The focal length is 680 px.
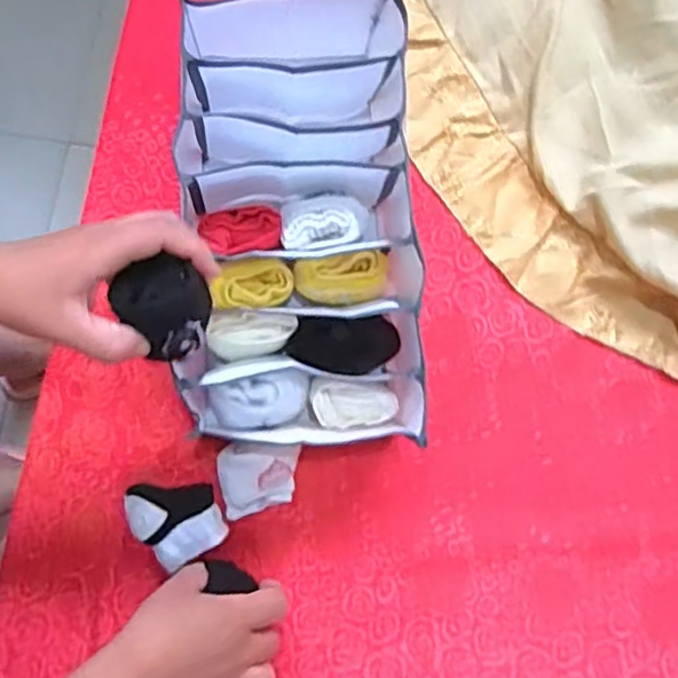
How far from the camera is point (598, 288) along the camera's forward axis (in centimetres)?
62.5

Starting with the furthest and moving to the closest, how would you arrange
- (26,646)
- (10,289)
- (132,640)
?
1. (26,646)
2. (132,640)
3. (10,289)

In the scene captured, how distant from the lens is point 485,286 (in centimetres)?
62.3

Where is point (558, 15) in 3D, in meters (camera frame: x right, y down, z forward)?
(0.203, -0.299, 0.600)

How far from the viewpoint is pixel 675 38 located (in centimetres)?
56.5

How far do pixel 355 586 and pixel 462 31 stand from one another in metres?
0.507

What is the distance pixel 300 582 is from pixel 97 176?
397 mm

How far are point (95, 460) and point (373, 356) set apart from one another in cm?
25.4

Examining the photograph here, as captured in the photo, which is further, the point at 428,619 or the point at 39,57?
the point at 39,57

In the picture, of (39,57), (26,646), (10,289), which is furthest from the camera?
(39,57)

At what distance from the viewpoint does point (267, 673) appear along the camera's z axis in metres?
0.530

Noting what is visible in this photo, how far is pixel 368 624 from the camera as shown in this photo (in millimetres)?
610

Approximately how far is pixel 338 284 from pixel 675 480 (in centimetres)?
33.3

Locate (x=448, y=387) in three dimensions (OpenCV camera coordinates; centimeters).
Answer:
(9.5, 3.8, 62.0)

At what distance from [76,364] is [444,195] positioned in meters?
0.364

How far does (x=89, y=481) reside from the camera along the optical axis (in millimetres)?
596

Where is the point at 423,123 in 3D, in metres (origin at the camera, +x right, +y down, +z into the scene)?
(0.079, -0.205, 0.624)

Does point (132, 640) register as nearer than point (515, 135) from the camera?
Yes

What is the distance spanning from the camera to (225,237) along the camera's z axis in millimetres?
552

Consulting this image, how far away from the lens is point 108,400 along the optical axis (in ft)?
1.969

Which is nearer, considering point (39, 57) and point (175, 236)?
point (175, 236)

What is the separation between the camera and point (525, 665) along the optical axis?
2.027ft

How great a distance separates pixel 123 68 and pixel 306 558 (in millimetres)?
469
